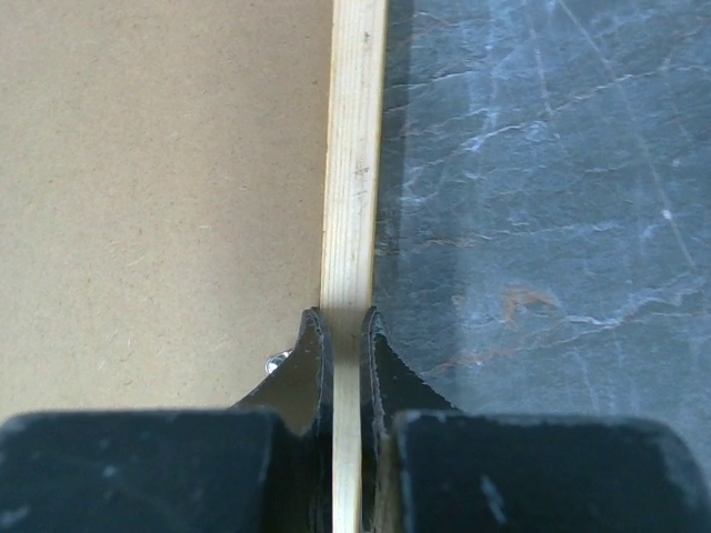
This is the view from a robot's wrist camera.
(1) Which is the more distant of pixel (38, 297) and pixel (372, 159)?
Solution: Pixel (38, 297) sits farther back.
(2) Can you estimate how far pixel (38, 297) is from pixel (513, 154) in inches?
Solution: Roughly 6.8 inches in a straight line.
(3) please estimate depth for pixel (513, 154)
[inches]
Solution: Approximately 6.1 inches.
(4) At what distance from the camera does pixel (53, 58) appear in inches?
Solution: Approximately 6.4 inches.
(5) Guess how far pixel (30, 231) is from the lens. [inches]
Solution: The camera is 6.7 inches from pixel (30, 231).
(6) So how far is pixel (243, 129) from pixel (53, 58) in inches?
Solution: It's about 2.8 inches.
